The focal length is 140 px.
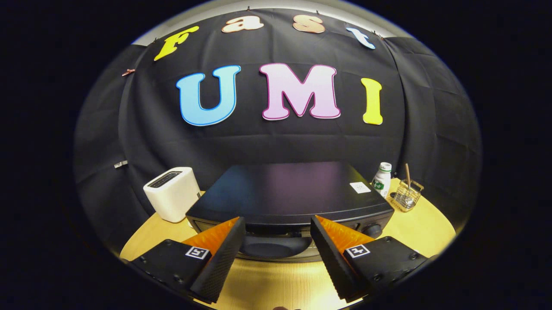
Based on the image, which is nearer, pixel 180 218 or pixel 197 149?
pixel 180 218

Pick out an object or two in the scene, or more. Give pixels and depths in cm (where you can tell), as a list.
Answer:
- black toaster oven [288, 189]: 24.0 cm
- wooden table [276, 280]
- knob [373, 230]: 15.5 cm
- green label [378, 185]: 33.5 cm
- handle bar [276, 247]
- stick [408, 175]

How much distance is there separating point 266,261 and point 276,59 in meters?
0.839

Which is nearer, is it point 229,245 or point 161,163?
point 229,245

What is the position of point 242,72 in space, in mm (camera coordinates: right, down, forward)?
(-165, -449, 498)

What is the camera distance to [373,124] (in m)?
0.644

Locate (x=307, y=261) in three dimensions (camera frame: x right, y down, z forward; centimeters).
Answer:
(6.2, 25.7, 23.0)

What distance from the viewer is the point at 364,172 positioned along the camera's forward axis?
0.735 m

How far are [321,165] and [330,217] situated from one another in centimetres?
19.1

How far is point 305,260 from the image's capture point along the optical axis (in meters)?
0.226

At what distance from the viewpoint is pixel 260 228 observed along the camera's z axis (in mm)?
163

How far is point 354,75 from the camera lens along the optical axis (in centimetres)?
54.2

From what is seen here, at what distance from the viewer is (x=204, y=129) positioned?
56.1cm

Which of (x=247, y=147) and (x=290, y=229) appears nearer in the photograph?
(x=290, y=229)

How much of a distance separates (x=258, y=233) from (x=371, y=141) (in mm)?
785

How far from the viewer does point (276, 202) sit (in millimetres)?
207

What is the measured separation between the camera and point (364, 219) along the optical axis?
153mm

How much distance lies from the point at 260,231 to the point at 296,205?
6.9 cm
